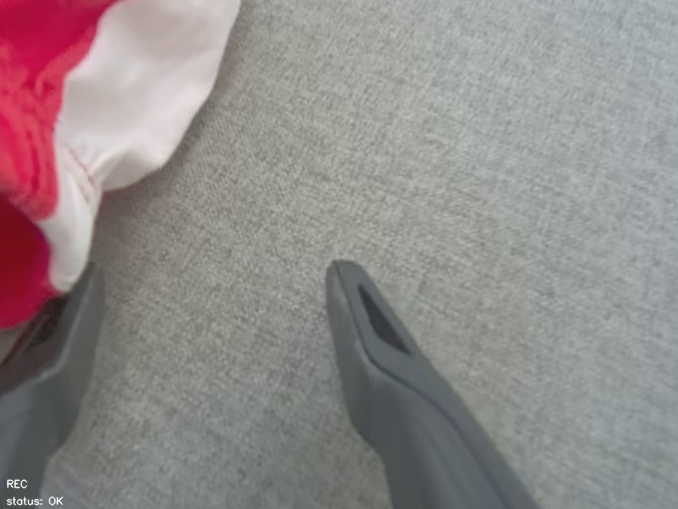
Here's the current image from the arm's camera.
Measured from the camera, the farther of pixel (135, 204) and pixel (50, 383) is pixel (135, 204).
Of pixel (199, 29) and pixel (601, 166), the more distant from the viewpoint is pixel (601, 166).
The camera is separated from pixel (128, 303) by 10.2 cm.
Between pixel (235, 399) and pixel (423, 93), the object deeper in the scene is pixel (423, 93).
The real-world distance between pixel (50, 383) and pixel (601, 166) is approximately 11.1 cm.
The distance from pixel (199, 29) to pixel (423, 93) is 5.2 cm.
